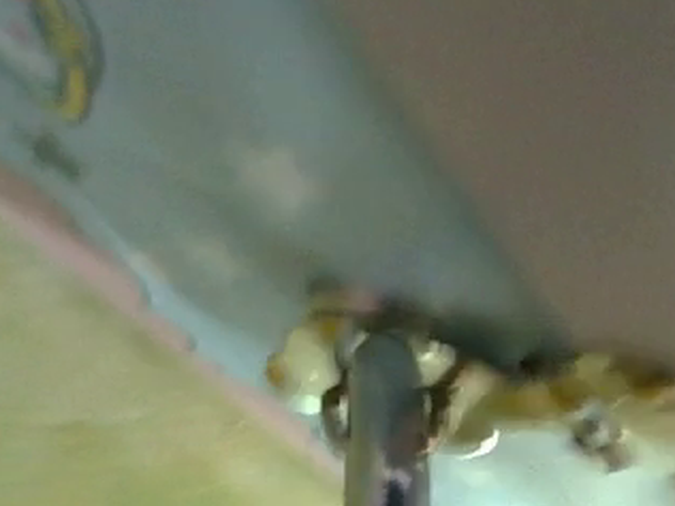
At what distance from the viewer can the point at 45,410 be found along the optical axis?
3.69 inches

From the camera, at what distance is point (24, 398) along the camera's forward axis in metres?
0.092

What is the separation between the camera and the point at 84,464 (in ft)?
0.320

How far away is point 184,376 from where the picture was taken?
0.353 ft

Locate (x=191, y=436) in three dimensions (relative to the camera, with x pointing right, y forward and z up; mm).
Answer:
(-19, 109, -24)

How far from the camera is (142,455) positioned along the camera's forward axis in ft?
0.341

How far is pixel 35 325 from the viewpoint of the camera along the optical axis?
92 millimetres

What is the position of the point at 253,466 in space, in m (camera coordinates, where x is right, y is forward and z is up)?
(-0.012, 0.118, -0.031)

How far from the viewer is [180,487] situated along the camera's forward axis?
0.357 feet

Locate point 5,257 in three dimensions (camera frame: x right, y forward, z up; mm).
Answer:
(-35, 89, -1)

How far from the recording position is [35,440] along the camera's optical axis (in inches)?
3.65

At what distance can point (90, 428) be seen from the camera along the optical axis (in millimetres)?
98
